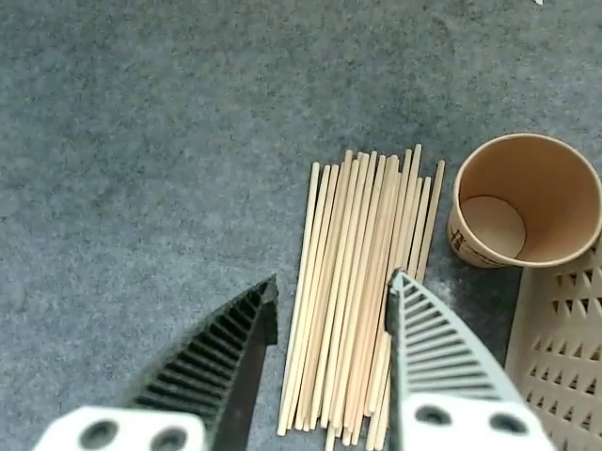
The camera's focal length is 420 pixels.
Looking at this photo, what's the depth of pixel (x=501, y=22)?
About 34.1 cm.
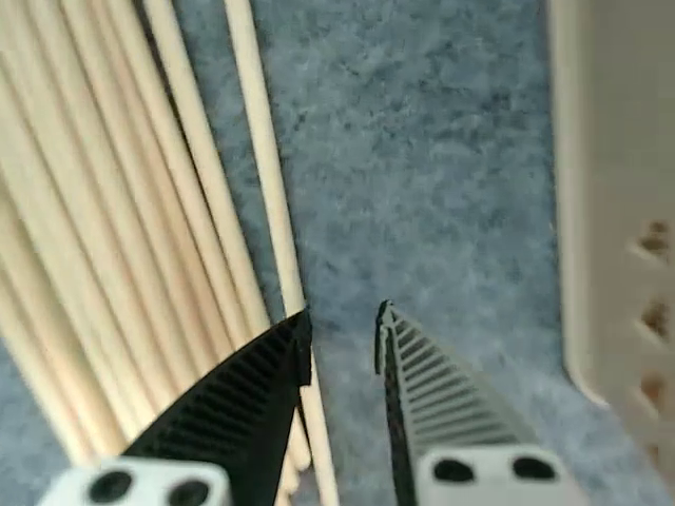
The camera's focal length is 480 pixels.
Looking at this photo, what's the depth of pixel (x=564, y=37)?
About 10.2 cm.
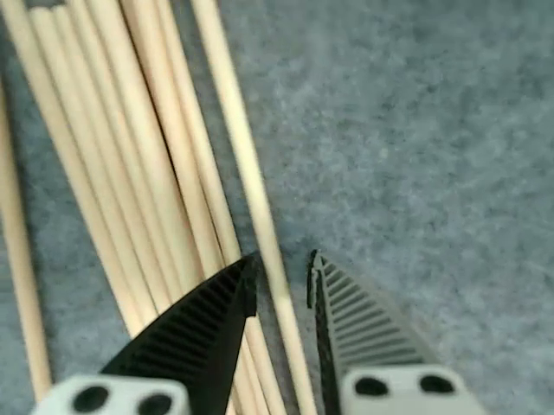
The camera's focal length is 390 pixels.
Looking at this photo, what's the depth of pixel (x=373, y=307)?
About 9.6 cm.
